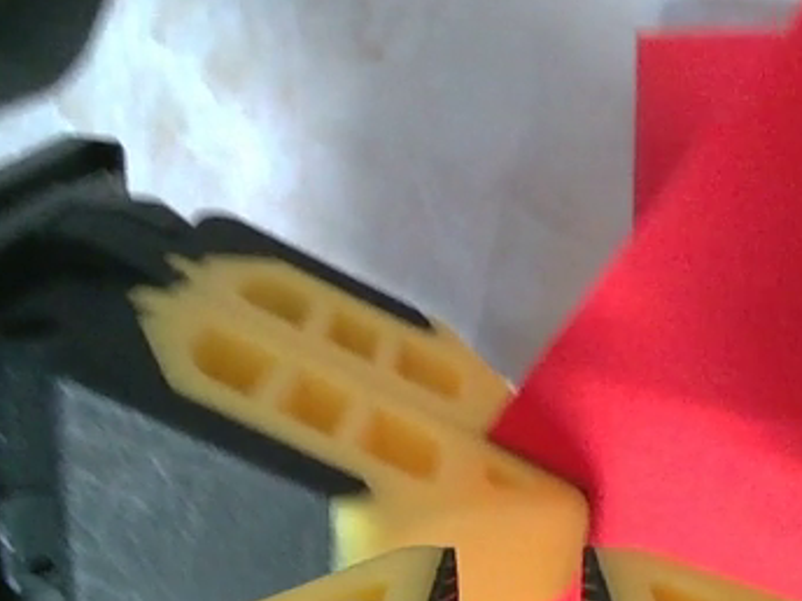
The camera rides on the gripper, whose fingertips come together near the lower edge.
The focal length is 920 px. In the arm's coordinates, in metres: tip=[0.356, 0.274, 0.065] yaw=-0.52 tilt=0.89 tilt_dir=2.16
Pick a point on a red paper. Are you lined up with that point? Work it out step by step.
Red paper: pixel (735, 397)
Going straight down, the gripper lands at: (729, 501)
Gap right in the image ≈ 0.003 m
Gap up in the image ≈ 0.015 m
Image right, in the arm's axes = (cos(yaw), sin(yaw)) = (cos(-0.52), sin(-0.52)) = (0.868, -0.497)
Image up, in the arm's axes = (-sin(yaw), cos(yaw)) = (0.497, 0.868)
Move = gap right × image right + gap up × image up = 0.003 × (0.868, -0.497) + 0.015 × (0.497, 0.868) = (0.010, 0.012) m
New position = tip + move = (0.356, 0.274) + (0.010, 0.012) = (0.366, 0.286) m
Length of the move = √(0.010² + 0.012²) = 0.016 m
Lined up (within 0.02 m)? 0.016 < 0.02, so yes
